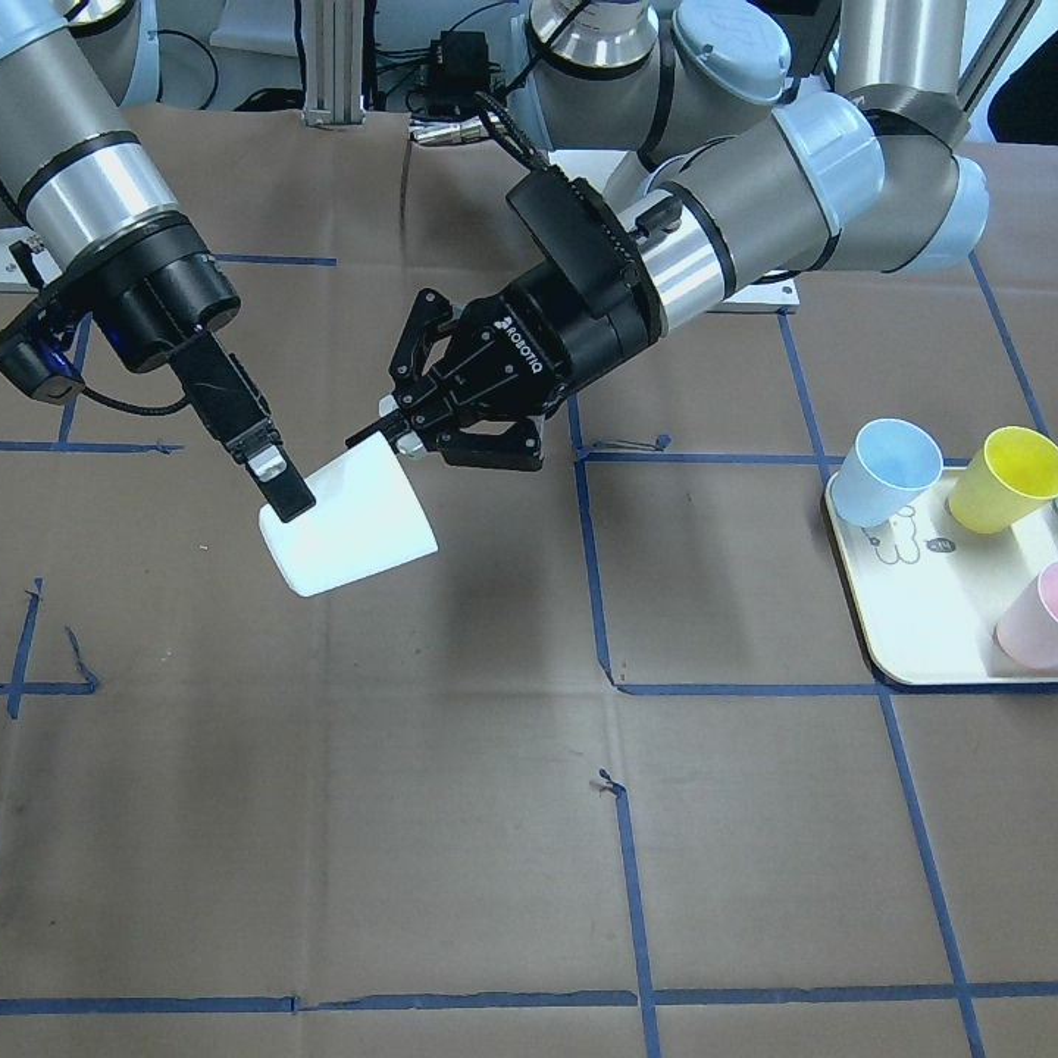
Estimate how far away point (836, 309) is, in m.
1.093
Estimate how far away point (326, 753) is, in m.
0.827
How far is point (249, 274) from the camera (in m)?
1.078
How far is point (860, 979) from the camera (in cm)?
76.0
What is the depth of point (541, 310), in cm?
56.2
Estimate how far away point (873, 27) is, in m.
0.651
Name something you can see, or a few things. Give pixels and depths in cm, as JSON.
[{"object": "aluminium frame post", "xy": [335, 31], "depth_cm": 109.4}, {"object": "yellow cup", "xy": [1013, 473], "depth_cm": 94.0}]
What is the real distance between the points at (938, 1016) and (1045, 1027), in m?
0.079
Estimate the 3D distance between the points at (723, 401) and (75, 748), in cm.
69.1
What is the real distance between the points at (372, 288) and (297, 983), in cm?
67.9
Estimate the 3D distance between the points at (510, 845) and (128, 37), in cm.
78.4
